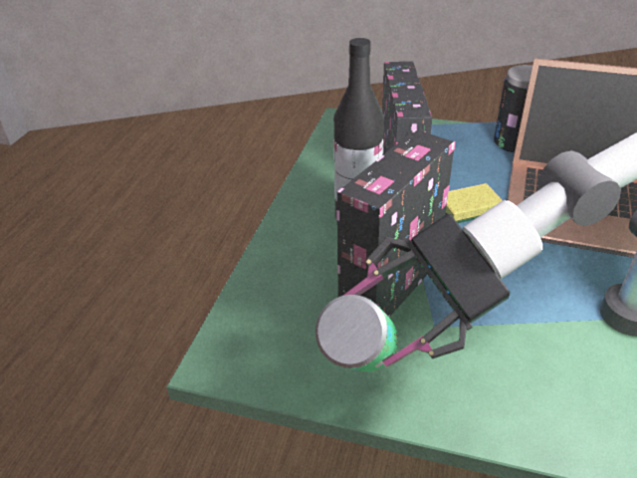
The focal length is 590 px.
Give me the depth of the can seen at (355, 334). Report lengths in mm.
595
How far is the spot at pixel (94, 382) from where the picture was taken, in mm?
1849
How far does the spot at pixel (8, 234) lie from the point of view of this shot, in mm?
2440
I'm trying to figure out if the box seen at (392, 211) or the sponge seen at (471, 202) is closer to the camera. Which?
box
